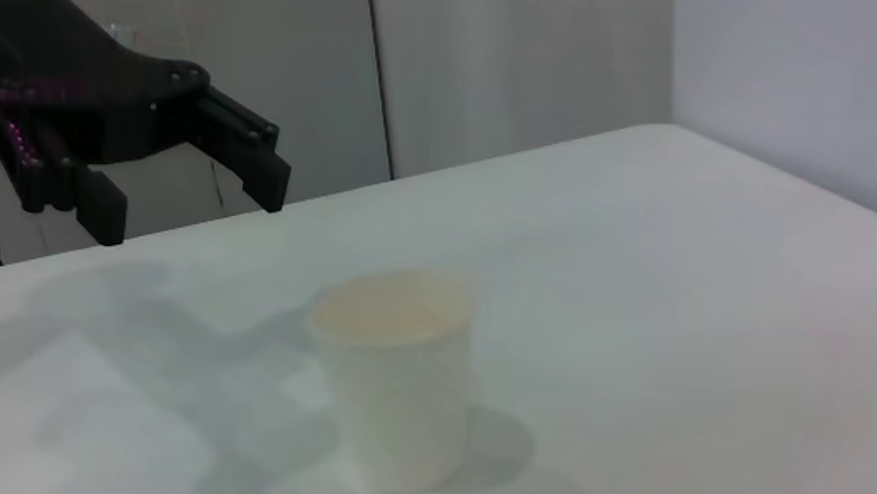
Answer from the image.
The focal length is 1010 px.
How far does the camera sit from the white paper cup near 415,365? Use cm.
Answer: about 40.7 centimeters
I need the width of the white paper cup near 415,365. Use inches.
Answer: about 2.3 inches
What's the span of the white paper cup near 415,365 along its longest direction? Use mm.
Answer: about 100 millimeters
